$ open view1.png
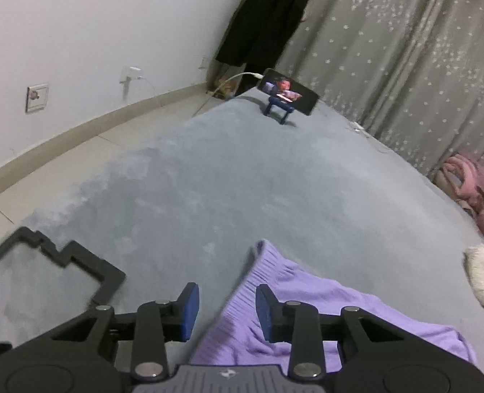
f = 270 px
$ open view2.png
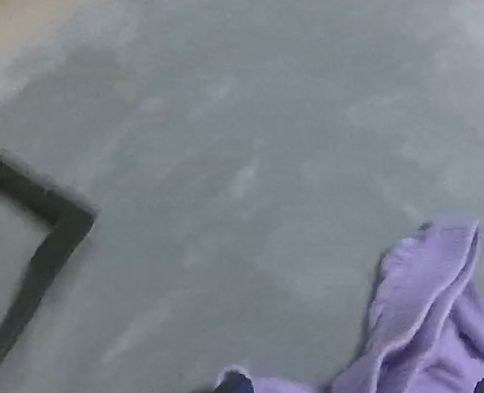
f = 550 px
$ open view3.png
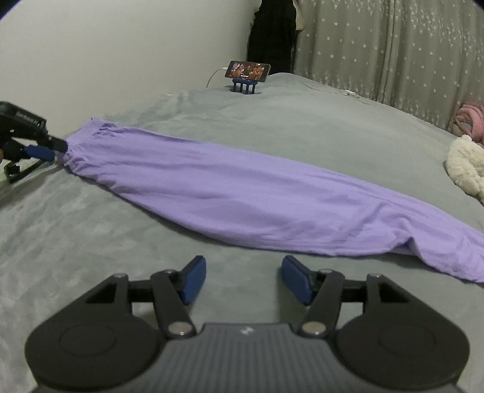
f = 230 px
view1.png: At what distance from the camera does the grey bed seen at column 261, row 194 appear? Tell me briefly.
About 34.6 centimetres from the camera.
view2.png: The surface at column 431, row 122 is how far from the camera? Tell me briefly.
Roughly 37.9 centimetres from the viewpoint.
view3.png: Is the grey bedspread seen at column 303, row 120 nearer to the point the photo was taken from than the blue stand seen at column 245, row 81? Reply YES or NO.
YES
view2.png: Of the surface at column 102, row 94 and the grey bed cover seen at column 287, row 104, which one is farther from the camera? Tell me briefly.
The grey bed cover seen at column 287, row 104 lies farther out.
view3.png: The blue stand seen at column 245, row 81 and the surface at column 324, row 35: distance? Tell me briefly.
Straight line: 170.9 centimetres.
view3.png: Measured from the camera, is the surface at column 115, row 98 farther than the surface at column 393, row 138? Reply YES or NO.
YES
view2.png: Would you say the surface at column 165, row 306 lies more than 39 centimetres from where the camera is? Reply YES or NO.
NO
